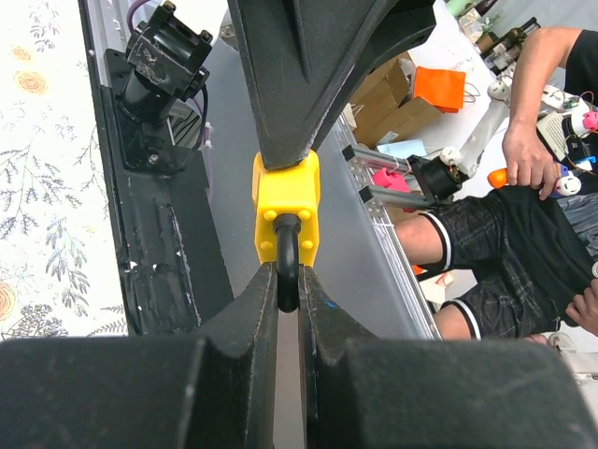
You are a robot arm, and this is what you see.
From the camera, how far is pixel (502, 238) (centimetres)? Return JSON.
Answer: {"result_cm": 90.3}
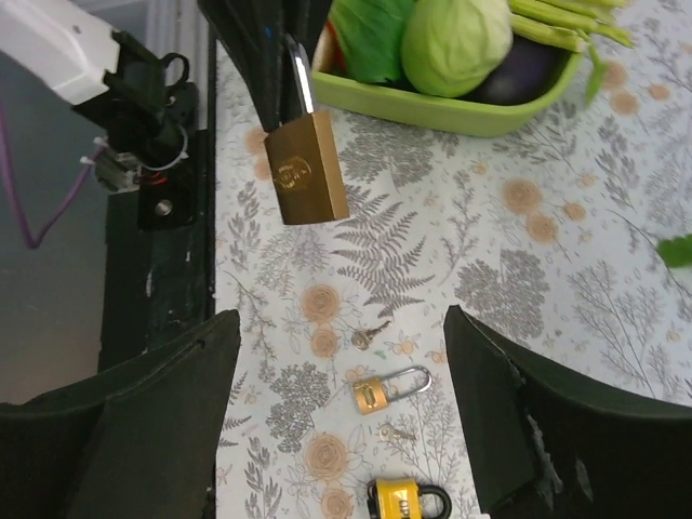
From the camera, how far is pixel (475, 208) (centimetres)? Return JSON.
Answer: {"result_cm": 44.7}
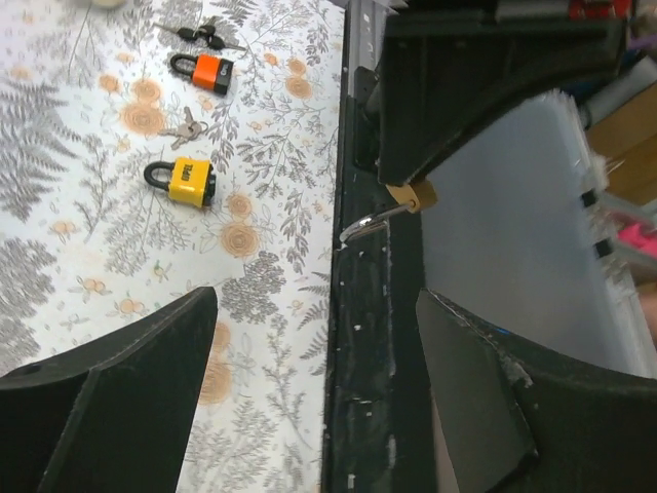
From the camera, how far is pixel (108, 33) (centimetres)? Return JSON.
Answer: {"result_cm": 46.8}
